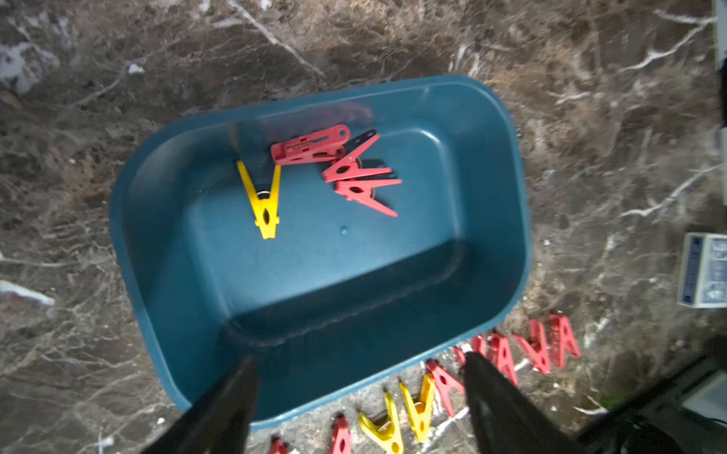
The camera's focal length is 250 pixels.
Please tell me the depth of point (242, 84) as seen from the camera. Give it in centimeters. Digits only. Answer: 19.1
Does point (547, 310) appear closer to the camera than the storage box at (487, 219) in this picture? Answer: no
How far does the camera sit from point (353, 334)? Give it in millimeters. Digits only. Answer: 197
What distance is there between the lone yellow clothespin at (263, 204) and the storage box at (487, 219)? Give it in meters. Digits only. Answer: 0.179
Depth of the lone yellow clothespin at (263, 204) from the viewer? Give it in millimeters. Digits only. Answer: 186
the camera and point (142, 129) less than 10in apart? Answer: yes
